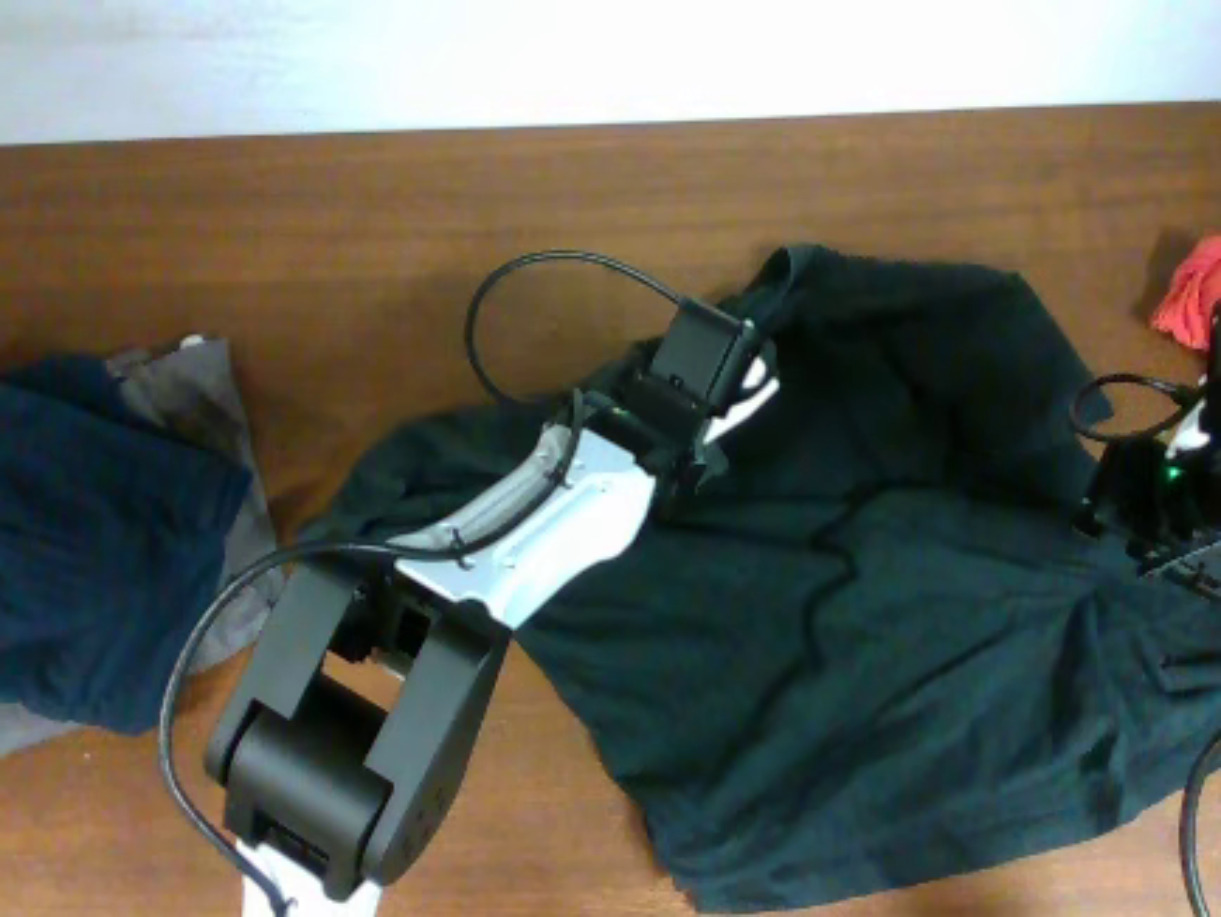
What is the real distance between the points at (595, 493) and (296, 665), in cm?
17.5
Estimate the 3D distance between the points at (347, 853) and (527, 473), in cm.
19.9
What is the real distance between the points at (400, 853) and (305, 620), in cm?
10.3
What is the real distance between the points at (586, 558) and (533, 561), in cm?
7.8
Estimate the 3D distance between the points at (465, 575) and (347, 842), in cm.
11.8
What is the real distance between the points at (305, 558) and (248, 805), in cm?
10.9
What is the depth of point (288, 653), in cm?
52.1
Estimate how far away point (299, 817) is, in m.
0.523
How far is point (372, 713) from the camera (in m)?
0.544
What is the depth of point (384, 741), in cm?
51.1
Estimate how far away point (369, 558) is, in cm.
52.8
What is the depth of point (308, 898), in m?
0.557
